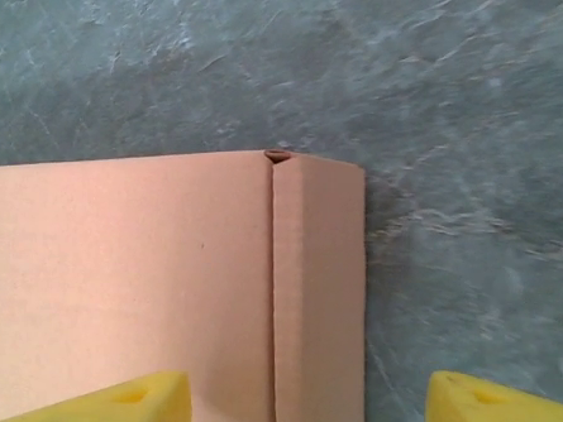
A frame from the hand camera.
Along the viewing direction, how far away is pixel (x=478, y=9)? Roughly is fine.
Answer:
5 inches
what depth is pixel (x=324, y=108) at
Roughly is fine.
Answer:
5 inches
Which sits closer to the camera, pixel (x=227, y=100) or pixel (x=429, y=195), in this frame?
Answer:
Pixel (x=429, y=195)
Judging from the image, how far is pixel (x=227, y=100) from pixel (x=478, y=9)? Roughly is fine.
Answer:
3 inches
